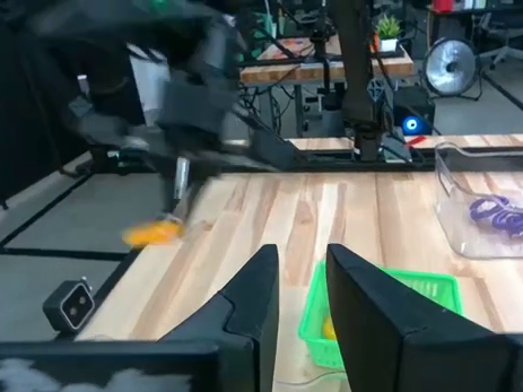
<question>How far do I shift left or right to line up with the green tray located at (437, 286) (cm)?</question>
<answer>16.8 centimeters to the right.</answer>
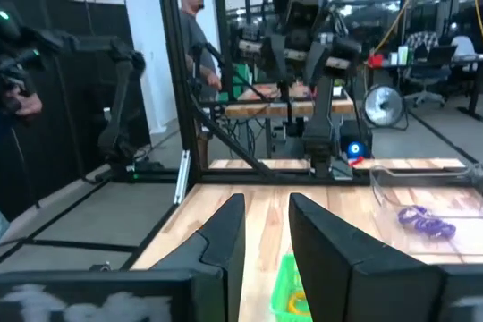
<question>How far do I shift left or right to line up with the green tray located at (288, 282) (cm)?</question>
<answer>5.7 centimeters to the right.</answer>
